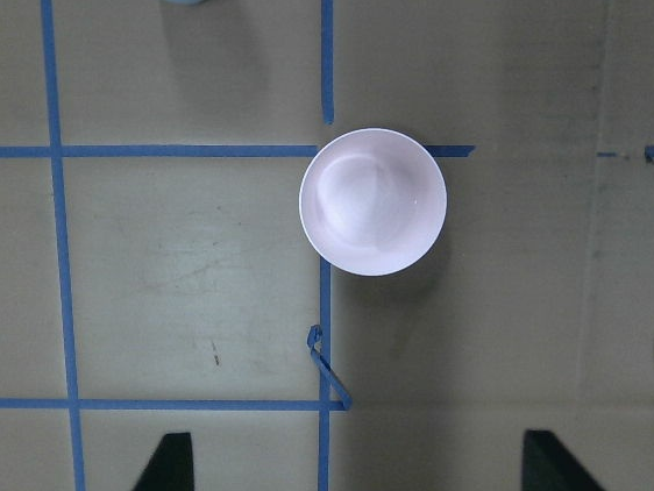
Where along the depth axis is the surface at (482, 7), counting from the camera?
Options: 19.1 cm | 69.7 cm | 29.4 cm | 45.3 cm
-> 45.3 cm
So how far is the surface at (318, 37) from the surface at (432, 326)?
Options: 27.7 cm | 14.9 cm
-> 27.7 cm
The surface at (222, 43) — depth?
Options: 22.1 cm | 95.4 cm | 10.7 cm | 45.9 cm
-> 45.9 cm
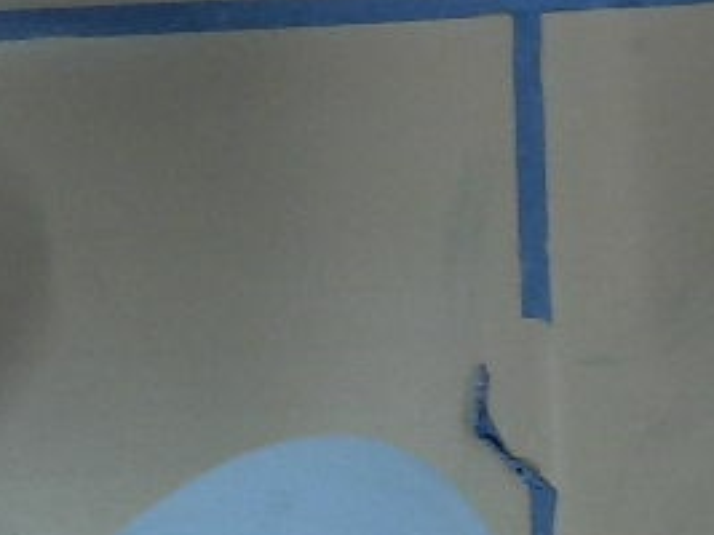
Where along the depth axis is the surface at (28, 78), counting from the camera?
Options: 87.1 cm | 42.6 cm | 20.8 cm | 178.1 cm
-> 42.6 cm
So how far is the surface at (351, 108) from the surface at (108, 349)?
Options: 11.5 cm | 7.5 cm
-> 11.5 cm
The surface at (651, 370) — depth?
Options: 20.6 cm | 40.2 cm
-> 40.2 cm
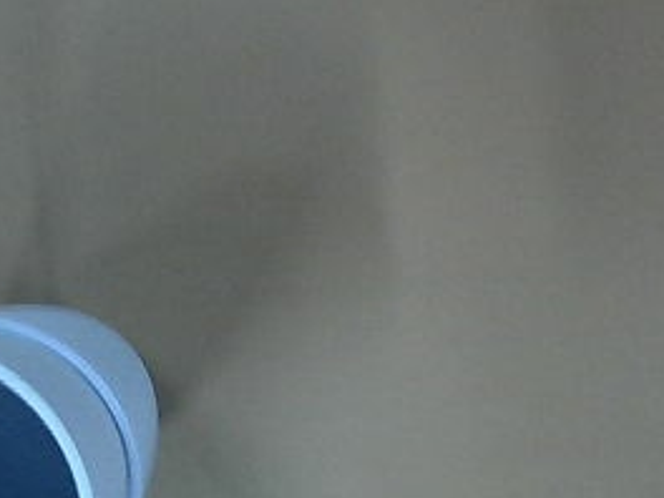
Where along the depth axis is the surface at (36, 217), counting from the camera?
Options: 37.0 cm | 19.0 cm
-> 37.0 cm
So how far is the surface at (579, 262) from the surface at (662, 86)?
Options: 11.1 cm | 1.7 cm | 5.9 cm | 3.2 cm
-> 5.9 cm
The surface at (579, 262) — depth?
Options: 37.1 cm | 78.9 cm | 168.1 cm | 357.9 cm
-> 37.1 cm
